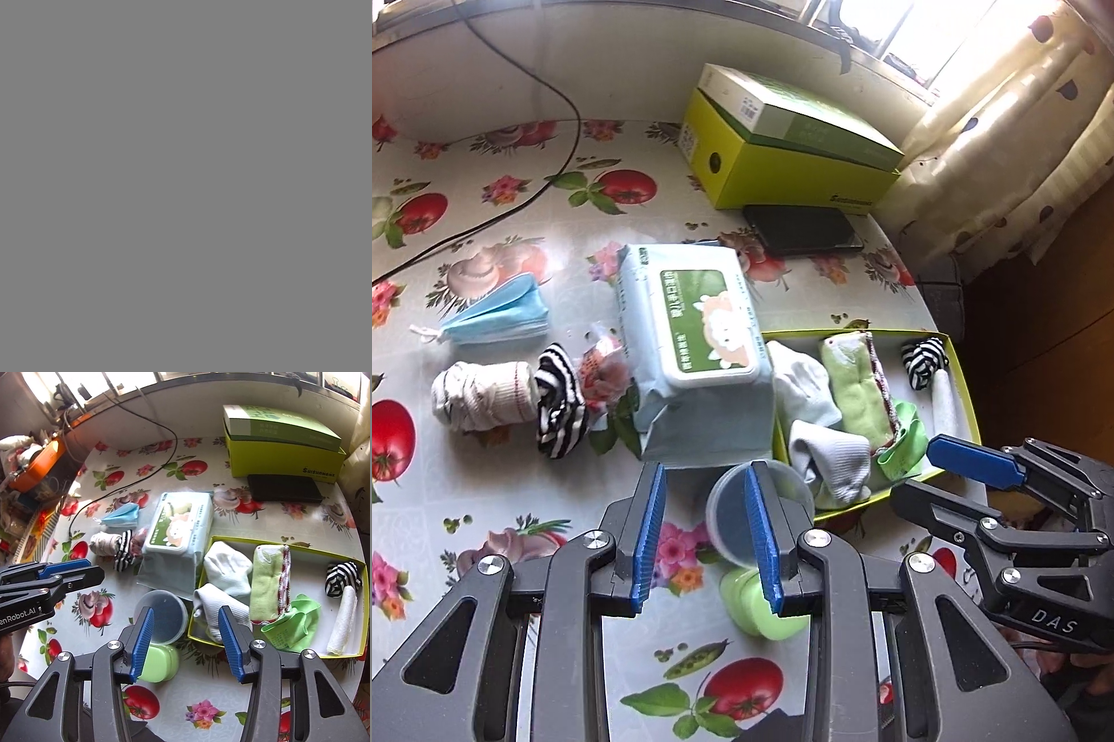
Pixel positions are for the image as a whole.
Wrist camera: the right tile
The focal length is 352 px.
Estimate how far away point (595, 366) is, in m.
0.225
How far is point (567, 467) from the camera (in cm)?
23.5
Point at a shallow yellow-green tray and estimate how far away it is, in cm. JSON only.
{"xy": [961, 390], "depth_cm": 35.0}
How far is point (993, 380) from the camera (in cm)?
79.4
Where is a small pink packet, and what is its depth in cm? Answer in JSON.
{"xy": [604, 371], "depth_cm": 23.2}
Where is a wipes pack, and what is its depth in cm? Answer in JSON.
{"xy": [699, 348], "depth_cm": 22.0}
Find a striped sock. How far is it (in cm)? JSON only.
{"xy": [559, 403], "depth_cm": 21.5}
